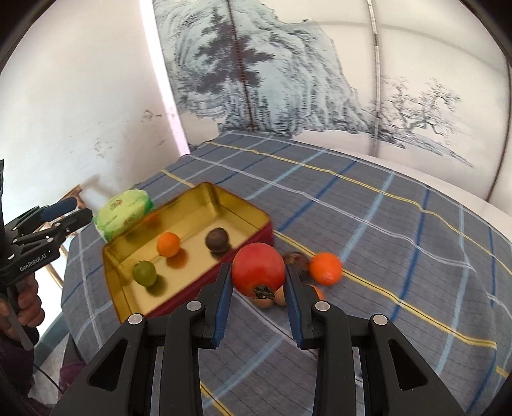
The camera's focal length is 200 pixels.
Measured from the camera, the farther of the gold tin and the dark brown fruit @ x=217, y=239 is the gold tin.
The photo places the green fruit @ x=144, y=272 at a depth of 23.6 centimetres.
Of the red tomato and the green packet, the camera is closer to the red tomato.
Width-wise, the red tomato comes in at 3.0 centimetres.
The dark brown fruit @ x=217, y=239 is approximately 3.5 centimetres in width.
